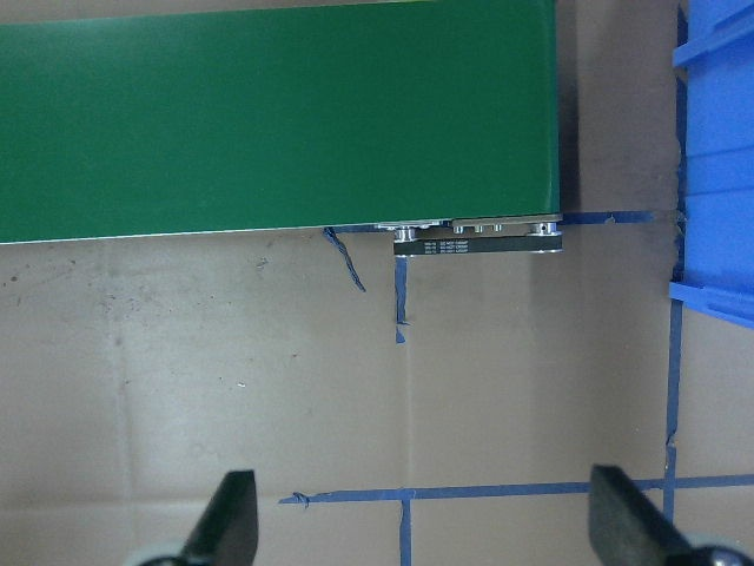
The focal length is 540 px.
Relative to the gripper, how far over to the left or right is the blue bin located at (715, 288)?
A) 237 millimeters to the left
B) 237 millimeters to the right
B
How far to go forward till I'm level with the blue bin?
A) 457 millimeters
B) 246 millimeters
B
